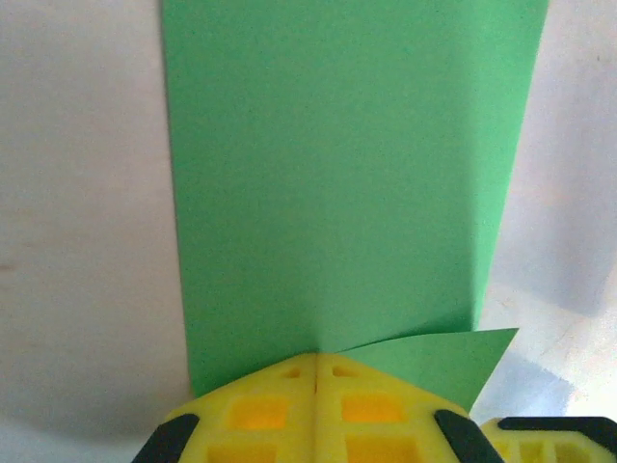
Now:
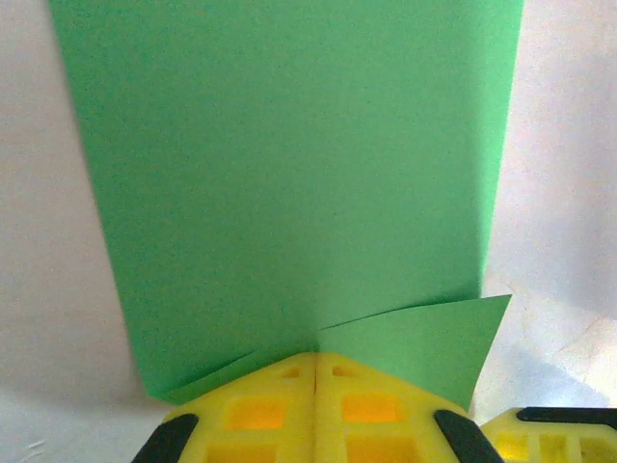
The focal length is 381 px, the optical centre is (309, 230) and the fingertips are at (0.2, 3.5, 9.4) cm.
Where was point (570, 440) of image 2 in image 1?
[546, 447]
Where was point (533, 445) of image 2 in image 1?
[514, 452]
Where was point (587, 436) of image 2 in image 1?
[561, 442]
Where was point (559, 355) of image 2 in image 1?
[541, 359]
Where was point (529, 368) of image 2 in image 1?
[516, 375]
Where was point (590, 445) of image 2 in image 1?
[564, 450]
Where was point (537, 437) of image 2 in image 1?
[517, 445]
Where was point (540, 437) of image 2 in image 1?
[520, 445]
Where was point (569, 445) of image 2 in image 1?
[545, 451]
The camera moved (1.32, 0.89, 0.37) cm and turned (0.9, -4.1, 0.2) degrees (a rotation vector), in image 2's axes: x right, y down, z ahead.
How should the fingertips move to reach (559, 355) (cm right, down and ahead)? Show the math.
Match in image 1: (541, 359)
Lens distortion: small
Corrected for the turn = (541, 359) rotated by (-0.9, 4.1, -0.2) degrees = (582, 371)
Parallax in x = 582 - 559 = 23 px
Pixels from centre = 582 - 309 = 273 px
Depth = (focal length * move right - pixels from centre * move ahead) / parallax = (381 * 1.32 - 273 * 0.37) / 23 = (502.92 - 101.01) / 23 = 401.91 / 23 = 17.5 cm
Right of the camera ~ 11.7 cm
Down from the camera ~ 5.8 cm
Offset = (right, down, depth) - fingertips = (11.7, 5.8, 17.5) - (0.2, 3.5, 9.4) = (11.5, 2.3, 8.1) cm
Between the fingers? no
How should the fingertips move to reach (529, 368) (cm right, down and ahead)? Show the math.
Match in image 1: (516, 375)
Lens distortion: small
Corrected for the turn = (516, 375) rotated by (-0.9, 4.1, -0.2) degrees = (555, 388)
Parallax in x = 555 - 529 = 26 px
Pixels from centre = 555 - 309 = 246 px
Depth = (focal length * move right - pixels from centre * move ahead) / parallax = (381 * 1.32 - 246 * 0.37) / 26 = (502.92 - 91.02) / 26 = 411.9 / 26 = 15.8 cm
Right of the camera ~ 9.3 cm
Down from the camera ~ 5.8 cm
Offset = (right, down, depth) - fingertips = (9.3, 5.8, 15.8) - (0.2, 3.5, 9.4) = (9.1, 2.3, 6.4) cm
Between the fingers? no
